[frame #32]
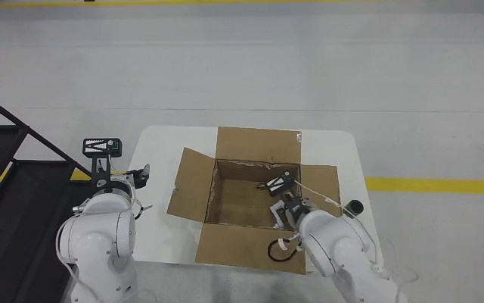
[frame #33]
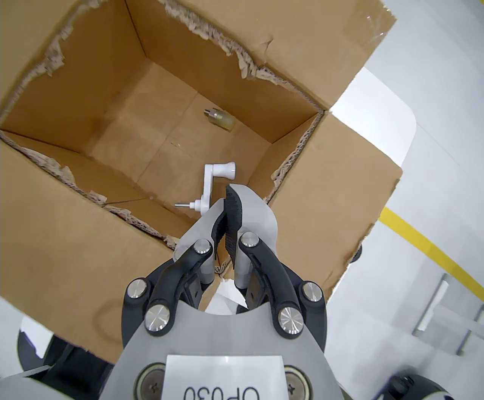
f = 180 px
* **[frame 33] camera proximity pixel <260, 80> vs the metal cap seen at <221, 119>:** pixel <260, 80>
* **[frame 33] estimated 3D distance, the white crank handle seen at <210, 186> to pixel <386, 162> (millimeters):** 263
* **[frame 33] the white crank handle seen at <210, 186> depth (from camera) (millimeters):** 331
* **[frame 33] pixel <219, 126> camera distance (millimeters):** 351
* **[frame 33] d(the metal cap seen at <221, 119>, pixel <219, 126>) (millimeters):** 23
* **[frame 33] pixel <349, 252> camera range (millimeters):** 211
